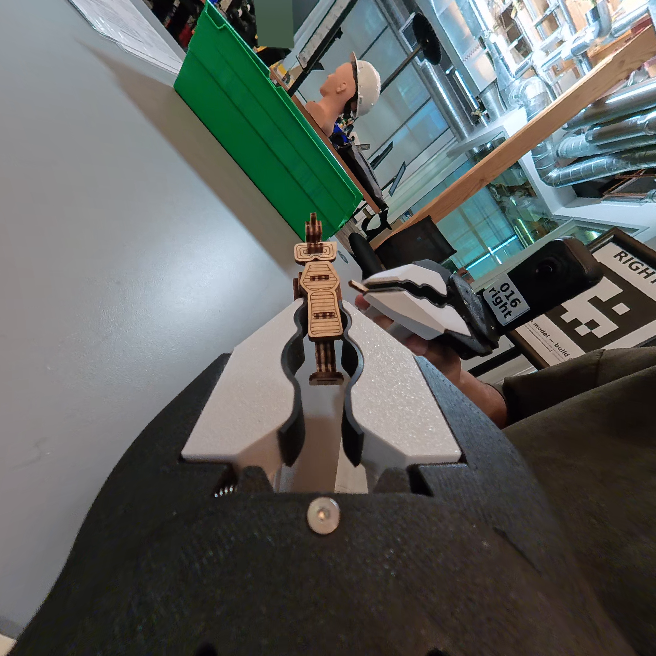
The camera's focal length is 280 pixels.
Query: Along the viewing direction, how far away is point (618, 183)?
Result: 298.0 centimetres
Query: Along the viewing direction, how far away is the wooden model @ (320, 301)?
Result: 12.7 centimetres
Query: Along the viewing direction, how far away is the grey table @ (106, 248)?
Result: 15.1 centimetres
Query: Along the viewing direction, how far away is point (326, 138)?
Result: 145.1 centimetres
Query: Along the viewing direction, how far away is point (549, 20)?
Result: 307.0 centimetres
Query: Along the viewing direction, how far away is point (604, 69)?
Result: 200.7 centimetres
